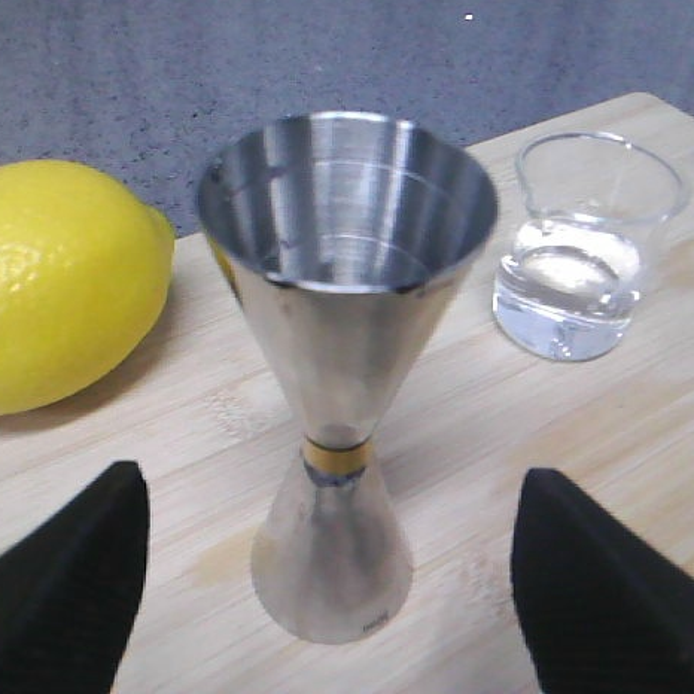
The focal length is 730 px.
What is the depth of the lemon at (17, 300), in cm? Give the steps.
True size ≈ 6.8 cm
Opposite edges: (17, 163), (17, 410)
Apparent size = 410 - 163 = 247 px
Distance = focal length × true size / apparent size = 730 × 6.8 / 247 = 20.1 cm
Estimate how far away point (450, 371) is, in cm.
24.2
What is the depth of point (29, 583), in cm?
7.8
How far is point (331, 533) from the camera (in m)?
0.170
